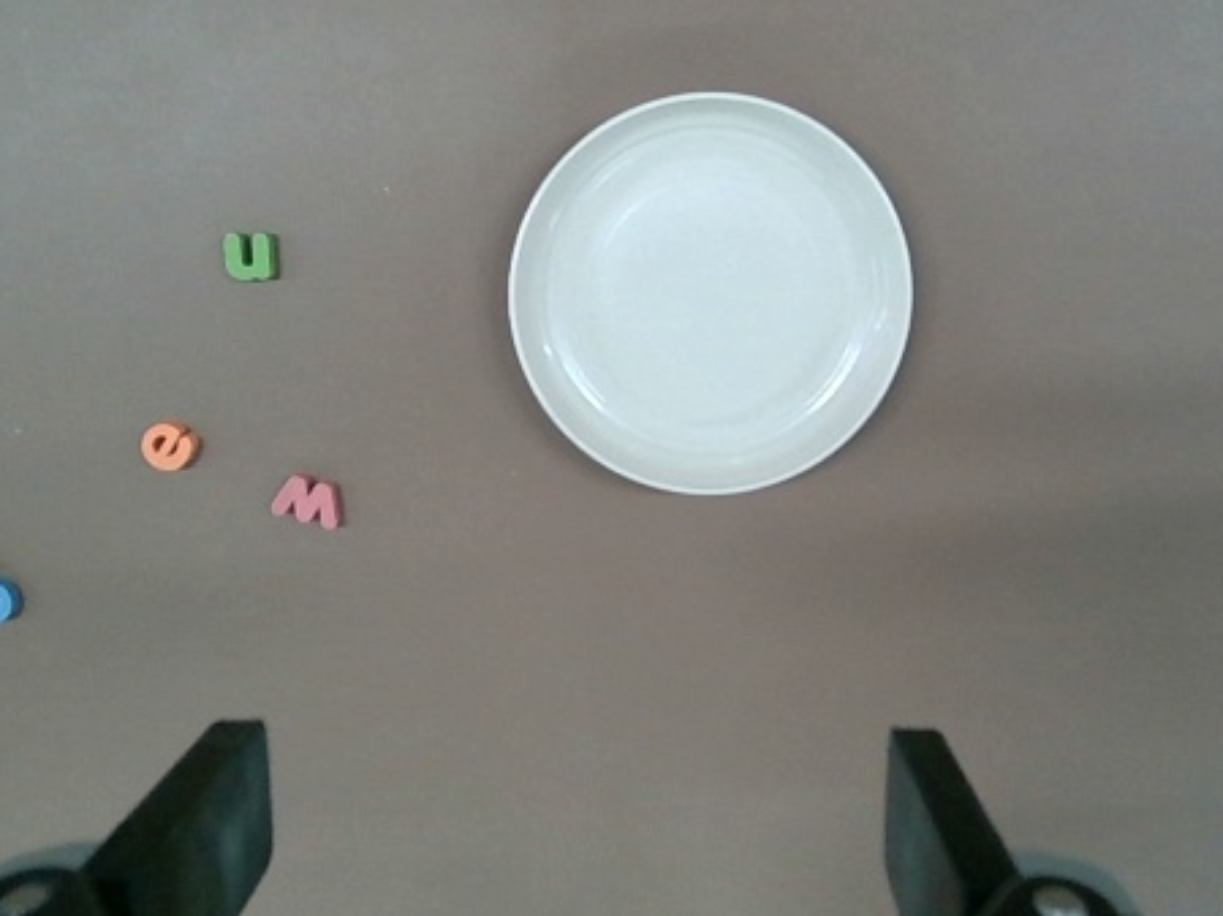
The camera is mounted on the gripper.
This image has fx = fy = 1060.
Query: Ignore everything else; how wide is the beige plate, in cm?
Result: 20
